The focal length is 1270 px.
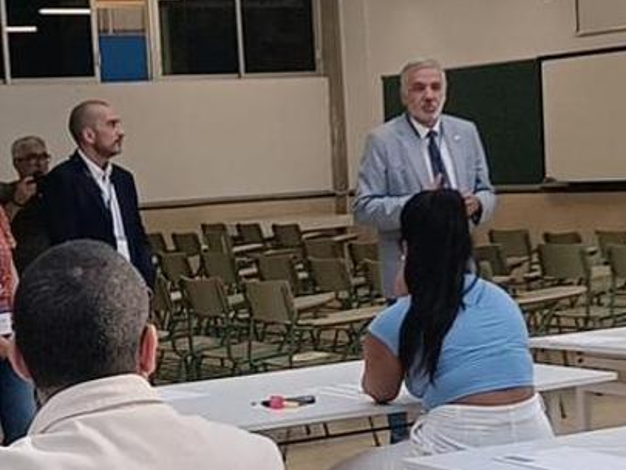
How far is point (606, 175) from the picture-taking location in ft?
36.9

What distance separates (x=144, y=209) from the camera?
1231 centimetres

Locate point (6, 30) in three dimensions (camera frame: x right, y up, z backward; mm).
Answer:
(-2879, 1926, -11785)

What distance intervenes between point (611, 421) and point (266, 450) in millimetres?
5059

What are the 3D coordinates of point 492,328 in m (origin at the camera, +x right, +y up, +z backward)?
(0.47, -0.24, -3.38)

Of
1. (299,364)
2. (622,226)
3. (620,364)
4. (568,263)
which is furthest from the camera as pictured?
(622,226)

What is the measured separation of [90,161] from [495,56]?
8.28m

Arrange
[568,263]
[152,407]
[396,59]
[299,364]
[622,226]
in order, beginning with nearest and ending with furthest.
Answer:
[152,407]
[299,364]
[568,263]
[622,226]
[396,59]

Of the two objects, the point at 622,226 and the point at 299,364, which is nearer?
the point at 299,364

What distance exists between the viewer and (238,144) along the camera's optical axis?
12819mm

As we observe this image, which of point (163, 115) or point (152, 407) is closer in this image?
point (152, 407)

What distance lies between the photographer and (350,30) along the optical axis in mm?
13402

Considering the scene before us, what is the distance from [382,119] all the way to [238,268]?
4446 mm

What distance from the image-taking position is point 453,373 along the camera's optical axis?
11.0 feet

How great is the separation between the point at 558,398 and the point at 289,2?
31.3 ft

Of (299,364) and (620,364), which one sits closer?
(620,364)

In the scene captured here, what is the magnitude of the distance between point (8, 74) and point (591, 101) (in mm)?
5318

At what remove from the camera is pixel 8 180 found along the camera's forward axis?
1144cm

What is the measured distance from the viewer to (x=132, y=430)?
136 cm

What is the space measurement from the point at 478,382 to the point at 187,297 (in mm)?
4501

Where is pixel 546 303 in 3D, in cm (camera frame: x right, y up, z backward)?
(139, -41, -774)

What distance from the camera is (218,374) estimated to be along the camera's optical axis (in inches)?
309

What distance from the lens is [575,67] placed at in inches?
453
